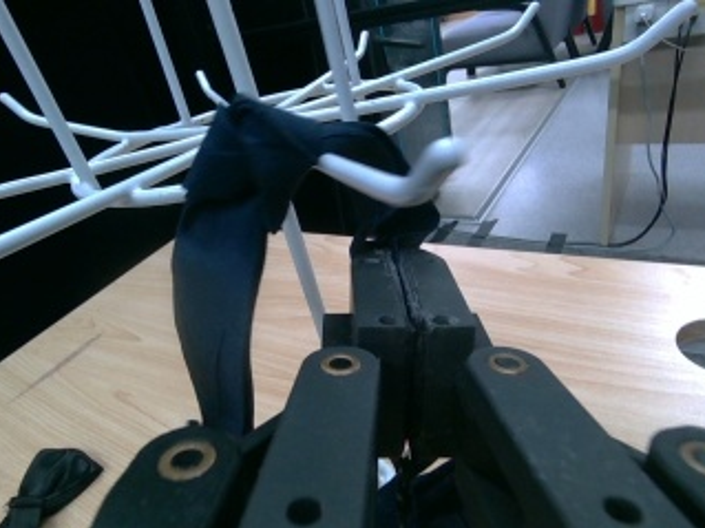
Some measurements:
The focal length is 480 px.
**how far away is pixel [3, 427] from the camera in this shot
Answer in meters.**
roughly 0.37 m

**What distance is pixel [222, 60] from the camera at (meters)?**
roughly 1.29 m

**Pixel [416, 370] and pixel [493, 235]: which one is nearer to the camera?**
pixel [416, 370]

